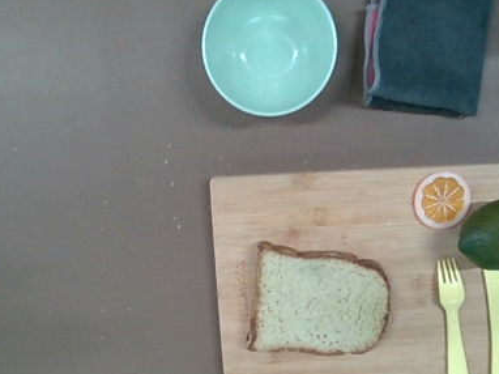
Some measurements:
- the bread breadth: 13.9cm
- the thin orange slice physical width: 5.8cm
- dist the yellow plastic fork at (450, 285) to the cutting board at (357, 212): 12.3cm
